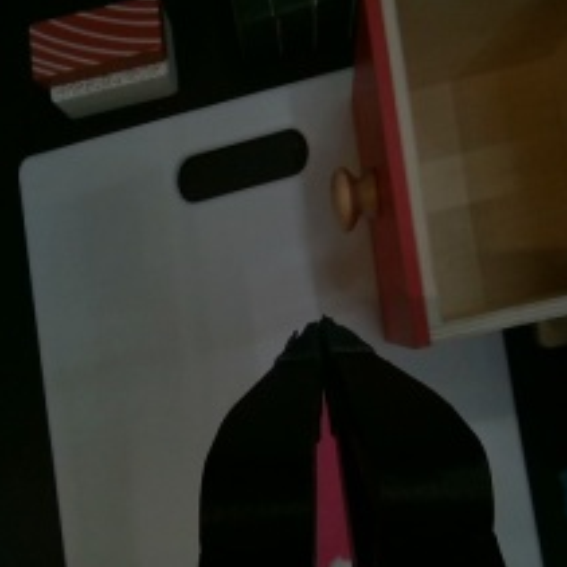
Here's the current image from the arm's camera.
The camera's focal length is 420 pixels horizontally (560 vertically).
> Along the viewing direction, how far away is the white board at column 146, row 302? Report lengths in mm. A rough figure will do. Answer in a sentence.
Measured from the camera, the white board at column 146, row 302 is 263 mm away.
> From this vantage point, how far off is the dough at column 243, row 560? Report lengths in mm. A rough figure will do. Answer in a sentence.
I don't see the dough anywhere in the frame.
